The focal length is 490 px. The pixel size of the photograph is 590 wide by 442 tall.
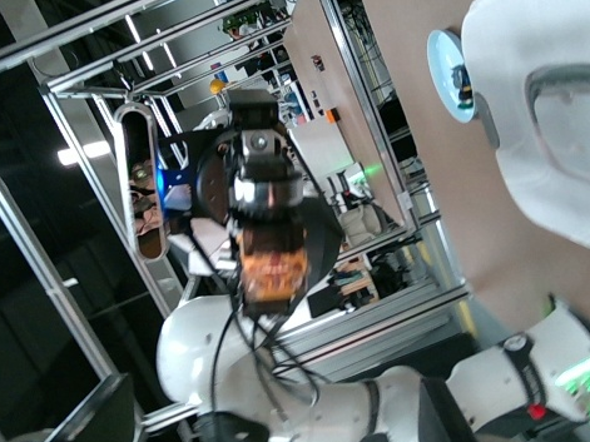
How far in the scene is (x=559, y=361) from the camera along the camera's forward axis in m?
0.82

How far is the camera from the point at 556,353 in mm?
822

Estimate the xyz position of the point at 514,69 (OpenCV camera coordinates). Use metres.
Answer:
(0.192, -0.133, 0.413)

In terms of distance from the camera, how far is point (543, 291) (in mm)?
956

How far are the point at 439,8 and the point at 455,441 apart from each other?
920 mm

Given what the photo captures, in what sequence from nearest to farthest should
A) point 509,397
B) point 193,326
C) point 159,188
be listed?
point 159,188 → point 193,326 → point 509,397

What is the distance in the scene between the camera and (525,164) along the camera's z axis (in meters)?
0.47

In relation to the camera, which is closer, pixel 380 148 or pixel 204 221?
pixel 204 221

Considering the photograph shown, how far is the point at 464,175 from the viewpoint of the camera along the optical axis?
1.14 meters

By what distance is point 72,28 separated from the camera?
1345 mm

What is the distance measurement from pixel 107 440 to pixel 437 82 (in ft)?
3.26

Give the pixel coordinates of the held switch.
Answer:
(140, 182)

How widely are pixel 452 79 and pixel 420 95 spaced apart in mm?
292

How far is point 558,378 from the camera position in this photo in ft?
2.67

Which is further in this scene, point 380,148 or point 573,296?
point 380,148

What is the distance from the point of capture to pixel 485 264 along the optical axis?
1.27m

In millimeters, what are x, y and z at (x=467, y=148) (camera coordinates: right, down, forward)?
(378, -159, 1043)

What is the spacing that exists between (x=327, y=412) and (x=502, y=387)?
0.31 metres
